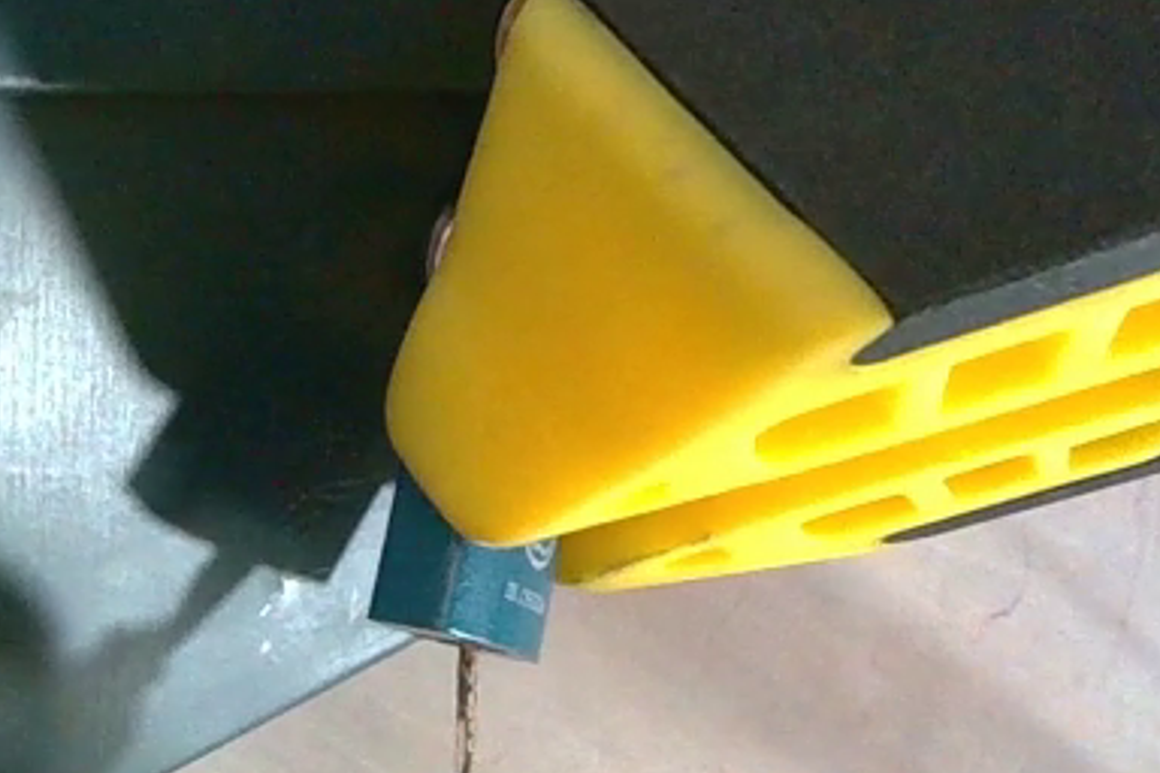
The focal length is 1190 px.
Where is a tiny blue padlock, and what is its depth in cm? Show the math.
Pixel: (466, 587)
Edges: (382, 545), (552, 587)
Size in the image = sqrt((552 - 382)^2 + (587 - 545)^2) = 175 px
Physical size ≈ 1.4 cm
Distance from the camera = focal length * physical size / size in the image = 1190 * 1.4 / 175 = 9.5 cm
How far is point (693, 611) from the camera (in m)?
0.27
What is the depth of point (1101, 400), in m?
0.09
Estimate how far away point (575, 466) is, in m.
0.08
